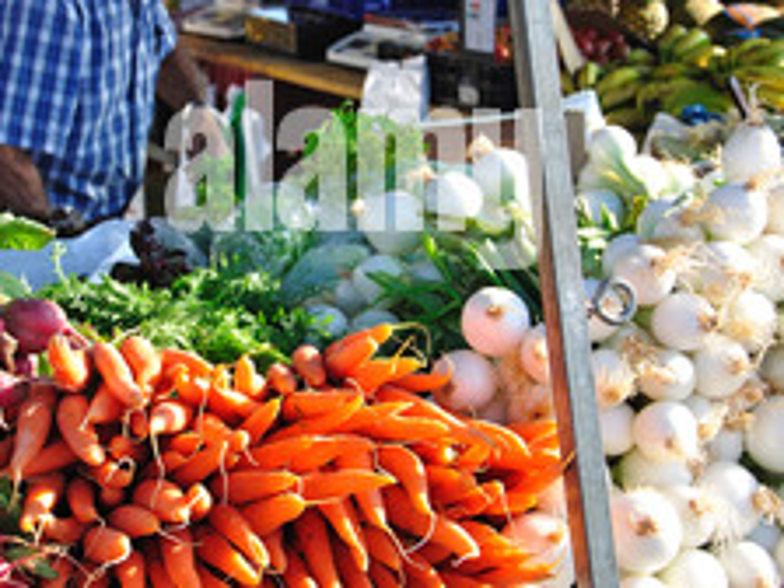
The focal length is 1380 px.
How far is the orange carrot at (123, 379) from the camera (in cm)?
192.8
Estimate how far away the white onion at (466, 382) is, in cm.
221.5
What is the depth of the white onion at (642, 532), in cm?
204.7
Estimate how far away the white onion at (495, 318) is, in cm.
219.3
